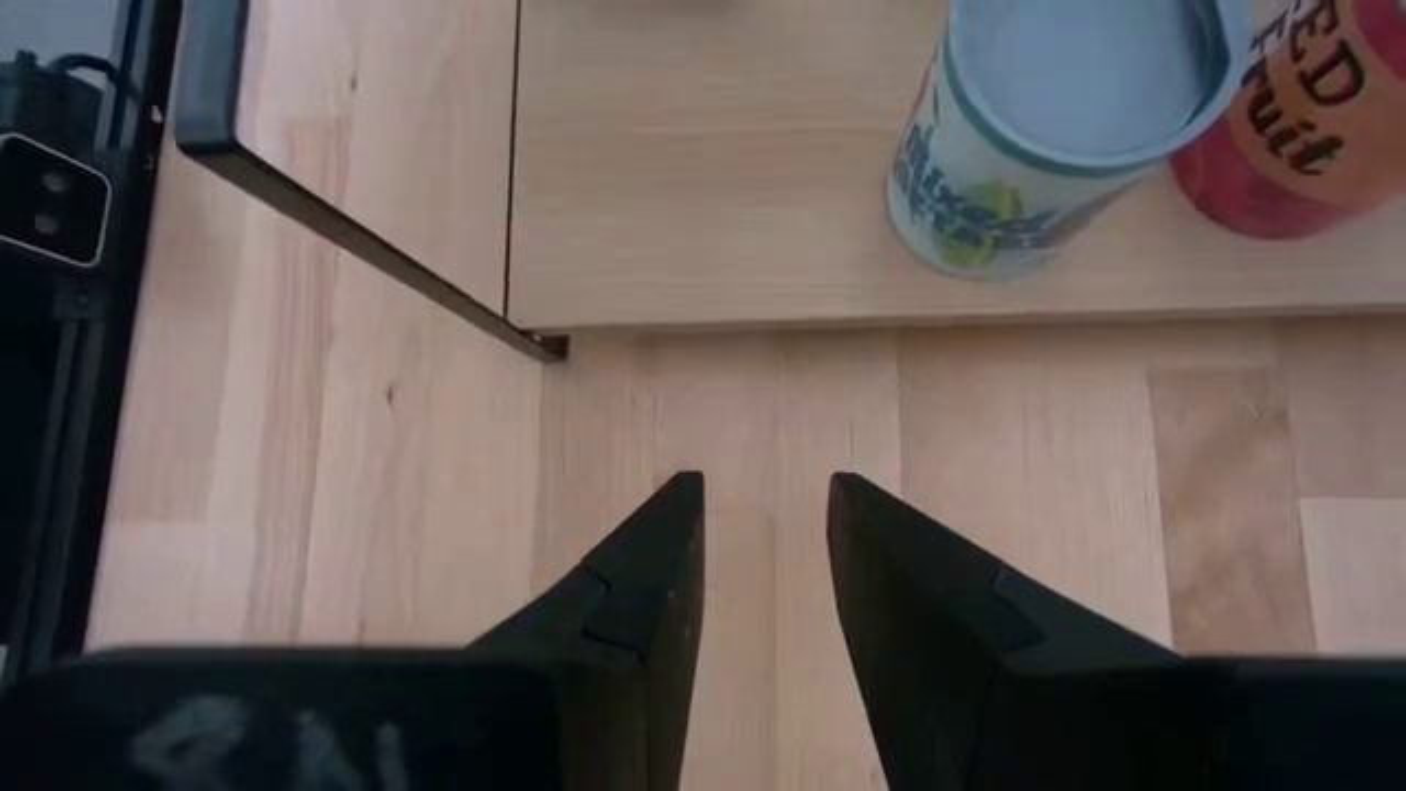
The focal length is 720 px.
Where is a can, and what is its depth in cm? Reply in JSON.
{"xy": [1077, 86], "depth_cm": 16.1}
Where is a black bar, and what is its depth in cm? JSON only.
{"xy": [255, 183], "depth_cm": 12.8}
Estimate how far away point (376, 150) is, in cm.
31.5
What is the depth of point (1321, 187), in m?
0.198
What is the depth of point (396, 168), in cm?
31.3
